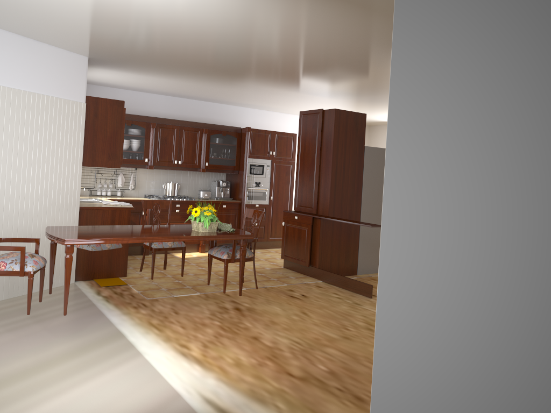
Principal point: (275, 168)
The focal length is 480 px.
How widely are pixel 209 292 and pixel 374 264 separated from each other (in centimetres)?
258

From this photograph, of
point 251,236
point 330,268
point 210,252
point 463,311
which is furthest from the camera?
point 330,268

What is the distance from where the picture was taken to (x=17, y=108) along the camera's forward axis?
441cm

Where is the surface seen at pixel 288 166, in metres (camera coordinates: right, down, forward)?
(0.23, -0.04, 8.32)

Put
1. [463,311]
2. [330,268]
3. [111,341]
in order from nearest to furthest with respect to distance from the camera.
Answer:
1. [463,311]
2. [111,341]
3. [330,268]

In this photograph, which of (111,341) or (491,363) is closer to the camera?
(491,363)

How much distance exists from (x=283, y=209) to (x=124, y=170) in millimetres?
2742

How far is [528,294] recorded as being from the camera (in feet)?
6.75

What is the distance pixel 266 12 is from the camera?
11.0 ft

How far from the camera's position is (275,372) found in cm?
316

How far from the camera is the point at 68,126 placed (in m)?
4.96

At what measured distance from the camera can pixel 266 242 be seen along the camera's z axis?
8.13 m

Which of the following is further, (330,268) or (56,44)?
(330,268)

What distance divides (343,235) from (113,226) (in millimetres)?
3131

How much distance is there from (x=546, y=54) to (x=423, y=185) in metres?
0.98

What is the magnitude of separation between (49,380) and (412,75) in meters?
2.71

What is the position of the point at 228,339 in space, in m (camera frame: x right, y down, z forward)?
(-0.37, 1.34, 3.71)

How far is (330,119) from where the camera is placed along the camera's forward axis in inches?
243

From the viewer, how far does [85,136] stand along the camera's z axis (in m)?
5.24

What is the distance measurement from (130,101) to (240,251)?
4.05 meters

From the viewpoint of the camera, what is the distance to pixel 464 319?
1799 mm

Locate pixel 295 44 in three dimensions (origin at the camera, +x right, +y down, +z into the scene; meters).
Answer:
(0.17, -1.08, 4.16)

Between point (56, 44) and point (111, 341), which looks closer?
point (111, 341)
